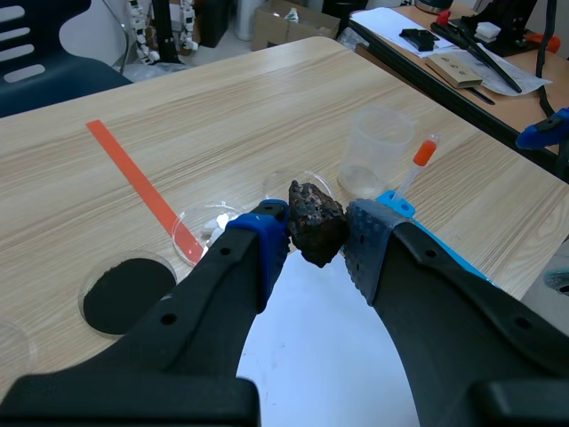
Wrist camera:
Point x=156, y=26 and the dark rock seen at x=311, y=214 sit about 81.9 in from each other.
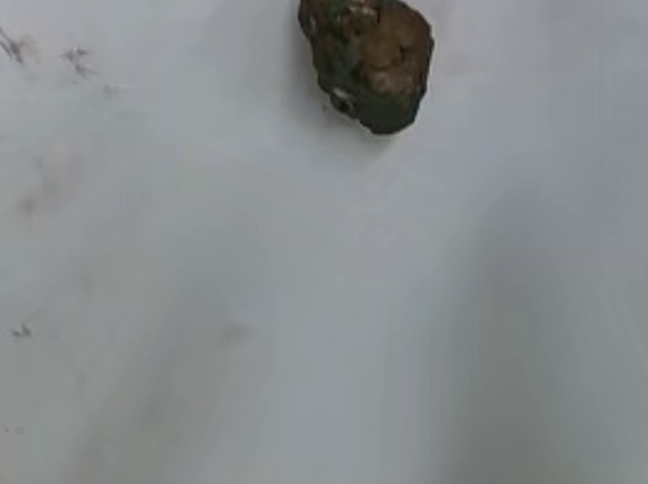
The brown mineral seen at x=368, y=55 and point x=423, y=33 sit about 0.4 in from each other.
